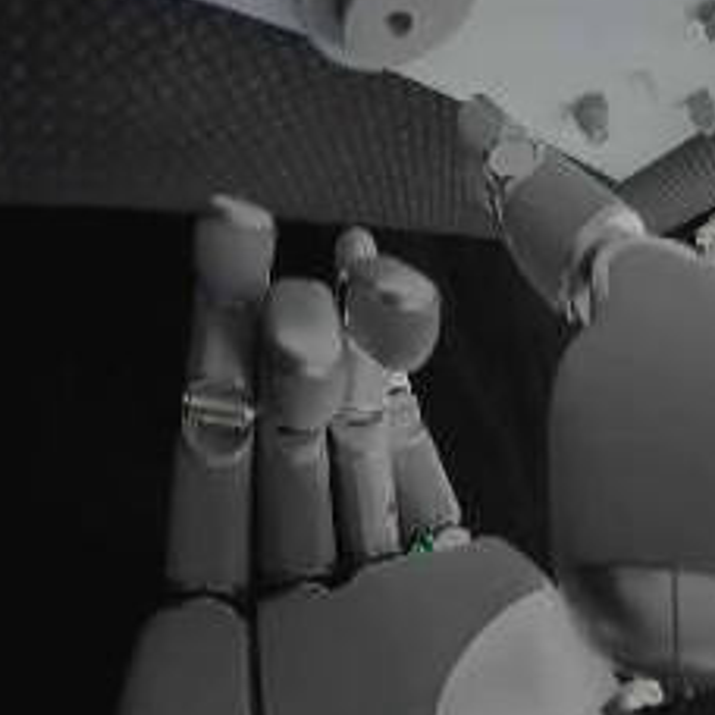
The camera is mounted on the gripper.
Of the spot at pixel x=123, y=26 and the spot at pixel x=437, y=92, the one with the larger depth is the spot at pixel x=437, y=92.
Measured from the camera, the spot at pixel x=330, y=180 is 23.8 centimeters away.
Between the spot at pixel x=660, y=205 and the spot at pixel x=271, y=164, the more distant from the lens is the spot at pixel x=660, y=205.
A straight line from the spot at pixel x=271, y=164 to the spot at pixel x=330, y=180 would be 4.1 centimeters long.
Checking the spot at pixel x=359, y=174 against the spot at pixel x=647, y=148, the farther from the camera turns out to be the spot at pixel x=647, y=148.
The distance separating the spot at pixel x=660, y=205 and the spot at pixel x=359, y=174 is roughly 43.3 centimeters.
